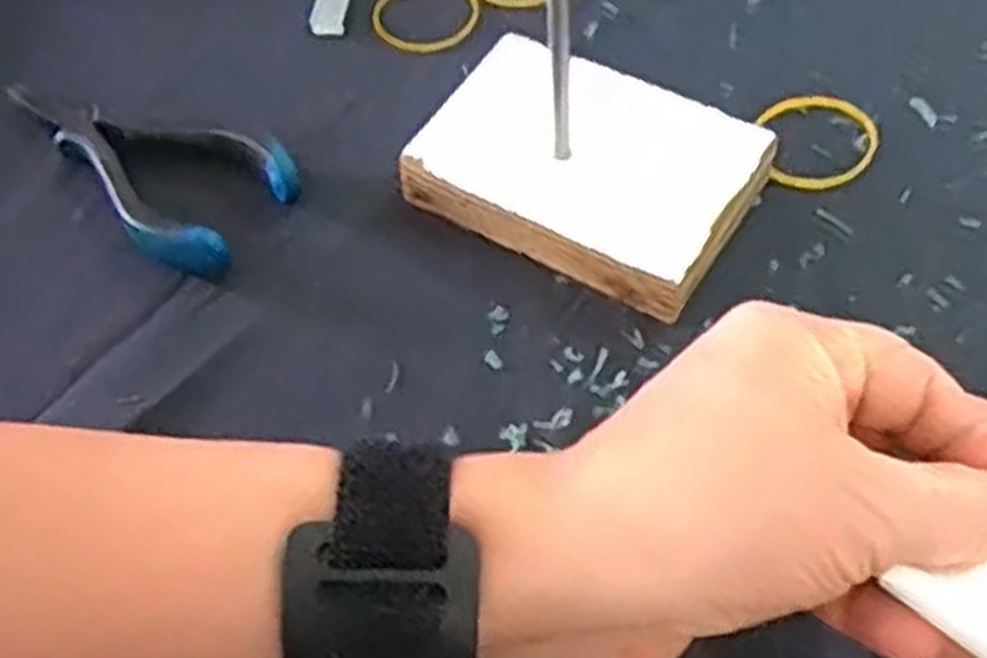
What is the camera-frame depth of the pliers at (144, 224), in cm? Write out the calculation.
Opposite edges: (17, 108), (297, 166)
Actual span parallel to the image plane ≈ 9.7 cm
Span in the image = √((297 − 17)² + (166 − 108)²) = 286 px
Focal length ≈ 1050 px
Depth = focal length × actual span / span in the image = 1050 × 9.7 / 286 = 35.6 cm
